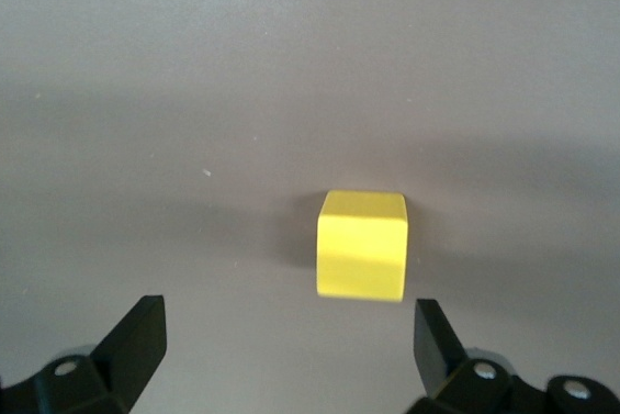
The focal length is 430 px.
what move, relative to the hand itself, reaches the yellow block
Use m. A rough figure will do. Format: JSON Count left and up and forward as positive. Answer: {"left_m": -0.03, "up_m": 0.01, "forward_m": 0.07}
